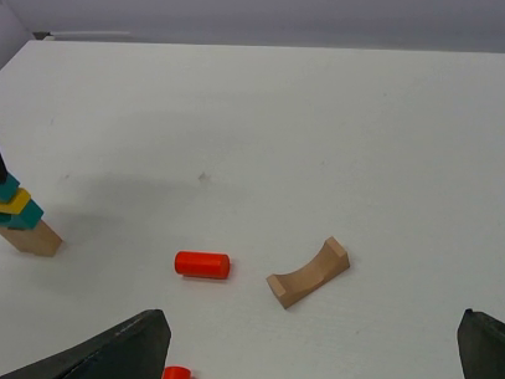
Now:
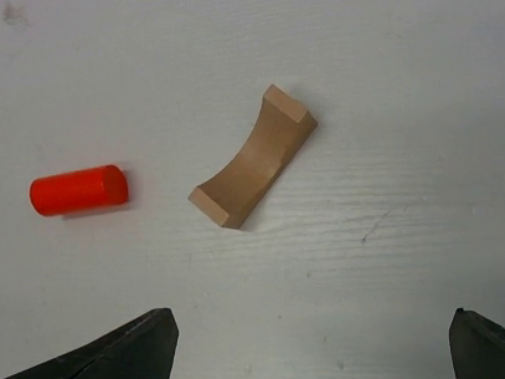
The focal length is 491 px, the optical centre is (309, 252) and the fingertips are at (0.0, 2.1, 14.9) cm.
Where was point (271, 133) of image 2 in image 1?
[324, 260]
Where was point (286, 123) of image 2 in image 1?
[333, 256]
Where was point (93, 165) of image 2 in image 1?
[216, 252]
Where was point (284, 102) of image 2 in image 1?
[336, 246]
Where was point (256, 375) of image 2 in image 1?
out of view
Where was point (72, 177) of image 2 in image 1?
[202, 254]
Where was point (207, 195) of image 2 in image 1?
[277, 280]
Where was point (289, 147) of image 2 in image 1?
[331, 271]
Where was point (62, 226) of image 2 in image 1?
[182, 284]
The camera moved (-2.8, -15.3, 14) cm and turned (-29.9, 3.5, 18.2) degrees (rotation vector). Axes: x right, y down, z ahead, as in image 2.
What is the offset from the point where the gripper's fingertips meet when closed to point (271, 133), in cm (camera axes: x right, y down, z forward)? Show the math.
Same point in image 1: (324, 260)
Lens distortion: small
With the camera's turn undone = (324, 260) rotated by (29.9, -3.5, -18.2) degrees = (251, -16)
Disparity in y = -16 - 133 = -149 px
Pixels from centre = -16 - 252 = -268 px
Depth = (focal length * move down - pixels from centre * move ahead) / disparity = (491 * (-15.3) - (-268) * 14) / (-149) = (-7512.3 - (-3752)) / (-149) = -3760.3 / (-149) = 25.2 cm
Right of the camera = (x - centre x) * depth / focal length = (271 - 309) * 25.2 / 491 = -2.0 cm
Down from the camera = (y - centre y) * depth / focal length = (133 - 252) * 25.2 / 491 = -6.1 cm
Offset = (right, down, depth) - fingertips = (-2.0, -6.1, 25.2) - (0.0, 2.1, 14.9) = (-2.0, -8.2, 10.3) cm
Would the fingertips close on that exact spot? no
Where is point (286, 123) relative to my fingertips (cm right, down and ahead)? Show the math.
Same point in image 1: (333, 256)
Lens distortion: small
With the camera's turn undone = (333, 256) rotated by (29.9, -3.5, -18.2) degrees = (259, -24)
Disparity in y = -24 - 123 = -147 px
Pixels from centre = -24 - 252 = -276 px
Depth = (focal length * move down - pixels from centre * move ahead) / disparity = (491 * (-15.3) - (-276) * 14) / (-147) = (-7512.3 - (-3864)) / (-147) = -3648.3 / (-147) = 24.8 cm
Right of the camera = (x - centre x) * depth / focal length = (286 - 309) * 24.8 / 491 = -1.2 cm
Down from the camera = (y - centre y) * depth / focal length = (123 - 252) * 24.8 / 491 = -6.5 cm
Offset = (right, down, depth) - fingertips = (-1.2, -6.5, 24.8) - (0.0, 2.1, 14.9) = (-1.2, -8.6, 9.9) cm
Would the fingertips close on that exact spot? no
